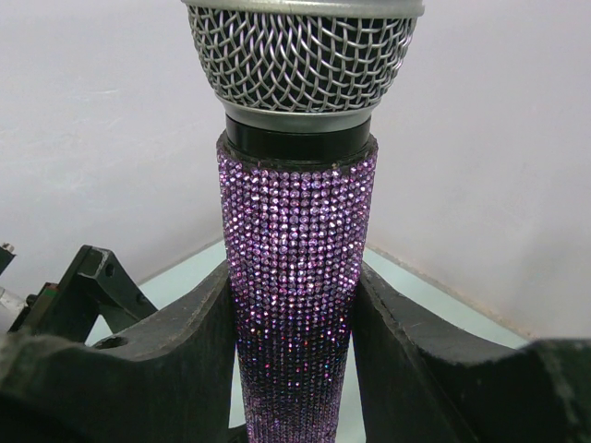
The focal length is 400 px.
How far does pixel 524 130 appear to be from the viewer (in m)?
0.517

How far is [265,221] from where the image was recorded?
0.091m

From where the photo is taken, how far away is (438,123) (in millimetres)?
600

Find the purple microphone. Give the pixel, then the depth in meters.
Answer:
(298, 212), 0.089 meters

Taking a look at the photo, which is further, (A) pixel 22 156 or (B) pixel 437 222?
(B) pixel 437 222

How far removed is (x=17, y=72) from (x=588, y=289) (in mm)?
828

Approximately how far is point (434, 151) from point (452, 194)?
74mm

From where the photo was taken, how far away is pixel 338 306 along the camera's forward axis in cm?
10.8

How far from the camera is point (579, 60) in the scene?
0.444 m

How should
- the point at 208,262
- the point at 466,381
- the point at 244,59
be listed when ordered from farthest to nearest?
1. the point at 208,262
2. the point at 244,59
3. the point at 466,381

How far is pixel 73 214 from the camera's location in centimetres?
65.4

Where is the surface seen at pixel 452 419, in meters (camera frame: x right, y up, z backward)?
(0.023, -0.029, -0.058)

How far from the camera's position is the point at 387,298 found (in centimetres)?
10.1

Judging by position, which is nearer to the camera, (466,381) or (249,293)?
(466,381)

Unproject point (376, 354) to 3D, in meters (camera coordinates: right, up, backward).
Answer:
(0.020, -0.033, -0.098)

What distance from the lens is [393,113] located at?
65.0 cm

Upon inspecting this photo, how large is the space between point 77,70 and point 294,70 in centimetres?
61.8

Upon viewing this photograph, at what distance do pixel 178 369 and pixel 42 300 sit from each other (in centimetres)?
17.5
